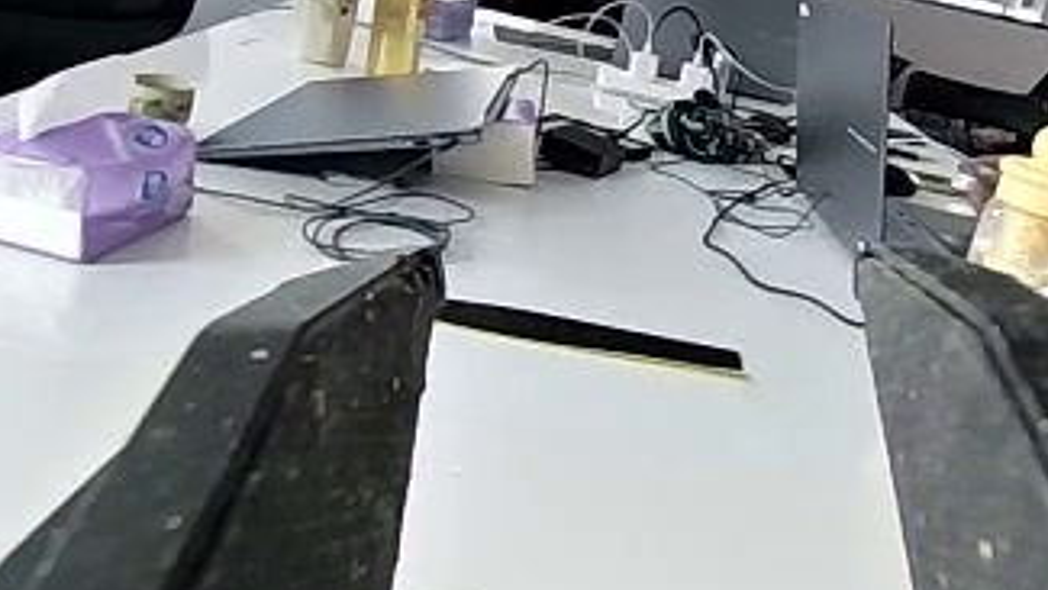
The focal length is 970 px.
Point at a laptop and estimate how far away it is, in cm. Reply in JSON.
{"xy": [852, 130], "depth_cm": 90.0}
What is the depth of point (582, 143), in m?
0.997
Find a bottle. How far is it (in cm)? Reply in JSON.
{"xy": [1036, 227], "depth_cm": 71.7}
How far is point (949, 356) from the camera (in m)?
0.075
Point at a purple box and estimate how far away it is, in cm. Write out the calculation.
Pixel: (79, 191)
Edges: (61, 127), (61, 256)
Size in the image = 256 - 127 = 129 px
True size ≈ 7.6 cm
Depth = focal length * true size / size in the image = 970 * 7.6 / 129 = 57.1 cm
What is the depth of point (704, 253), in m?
0.836
